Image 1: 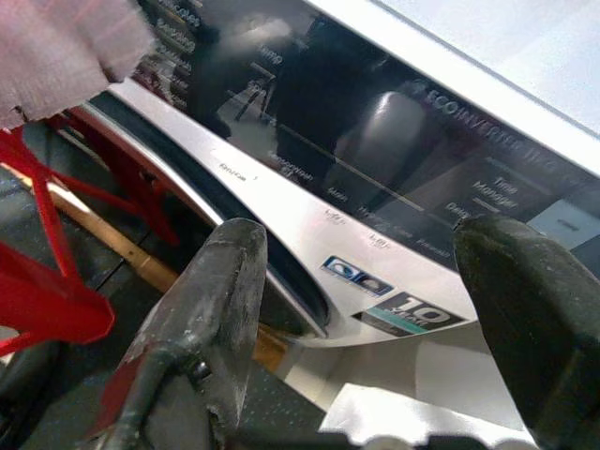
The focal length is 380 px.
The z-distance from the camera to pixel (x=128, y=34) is 0.145 m.
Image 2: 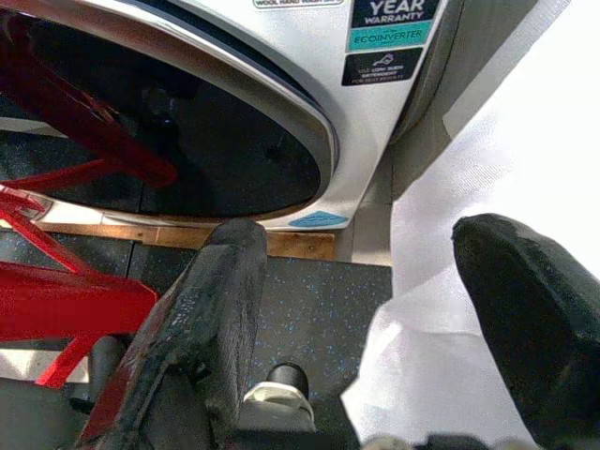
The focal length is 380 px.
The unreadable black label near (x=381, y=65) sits 0.229 m from the camera.
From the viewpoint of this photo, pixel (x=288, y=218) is 0.570 m away.
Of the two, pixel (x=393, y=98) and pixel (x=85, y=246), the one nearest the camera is pixel (x=393, y=98).
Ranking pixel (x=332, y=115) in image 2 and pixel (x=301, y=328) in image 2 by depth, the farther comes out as pixel (x=301, y=328) in image 2.
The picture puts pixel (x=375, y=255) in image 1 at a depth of 0.219 m.
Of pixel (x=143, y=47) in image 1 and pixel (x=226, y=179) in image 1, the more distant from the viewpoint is pixel (x=226, y=179) in image 1.
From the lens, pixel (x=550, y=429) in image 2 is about 0.066 m away.
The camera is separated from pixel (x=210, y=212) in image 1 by 0.243 m.
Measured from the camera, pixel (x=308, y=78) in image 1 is 0.147 m away.
